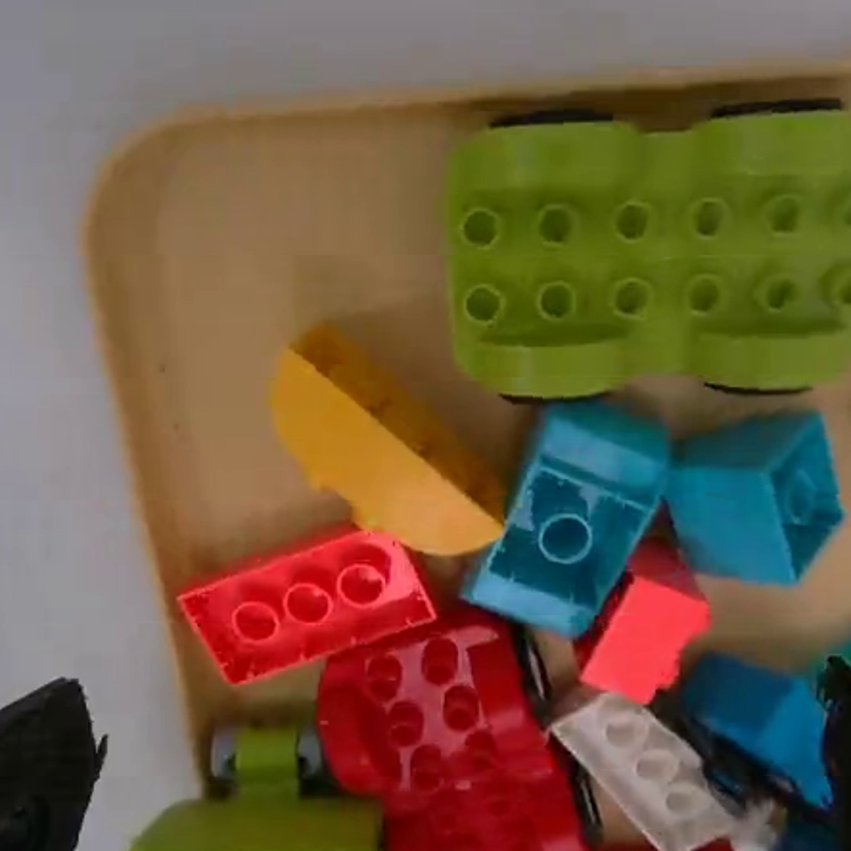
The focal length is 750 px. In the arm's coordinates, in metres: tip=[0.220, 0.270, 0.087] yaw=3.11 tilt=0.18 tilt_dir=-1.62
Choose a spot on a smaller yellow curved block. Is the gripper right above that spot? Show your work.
Smaller yellow curved block: at (367, 439)
Where the gripper would land: (459, 501)
Offset right in the image ≈ -0.020 m
Offset up in the image ≈ 0.014 m
Image right, in the arm's axes = (cos(yaw), sin(yaw)) = (cos(3.11), sin(3.11)) = (-1.000, 0.032)
Image up, in the arm's axes = (-sin(yaw), cos(yaw)) = (-0.032, -1.000)
Move = offset right × image right + offset up × image up = -0.020 × (-1.000, 0.032) + 0.014 × (-0.032, -1.000) = (0.020, -0.015) m
Goal = tip + move = (0.220, 0.270) + (0.020, -0.015) = (0.240, 0.255) m
Length of the move = √(0.020² + (-0.015)²) = 0.025 m
Lined up (within 0.02 m)? 0.025 ≥ 0.02, so no
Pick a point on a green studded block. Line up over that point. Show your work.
Green studded block: at (715, 252)
Where the gripper would land: (459, 501)
Offset right in the image ≈ 0.056 m
Offset up in the image ≈ 0.055 m
Image right, in the arm's axes = (cos(yaw), sin(yaw)) = (cos(3.11), sin(3.11)) = (-1.000, 0.032)
Image up, in the arm's axes = (-sin(yaw), cos(yaw)) = (-0.032, -1.000)
Move = offset right × image right + offset up × image up = 0.056 × (-1.000, 0.032) + 0.055 × (-0.032, -1.000) = (-0.058, -0.053) m
Goal = tip + move = (0.220, 0.270) + (-0.058, -0.053) = (0.162, 0.217) m
Length of the move = √((-0.058)² + (-0.053)²) = 0.079 m
Lined up to begin with (within 0.02 m)? 0.079 ≥ 0.02, so no
